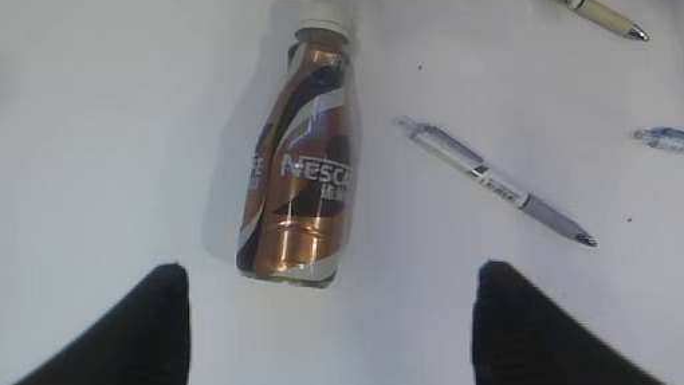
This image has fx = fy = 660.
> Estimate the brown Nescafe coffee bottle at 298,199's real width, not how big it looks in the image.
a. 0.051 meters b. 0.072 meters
a
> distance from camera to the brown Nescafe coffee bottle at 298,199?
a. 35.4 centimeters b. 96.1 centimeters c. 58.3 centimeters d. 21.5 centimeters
a
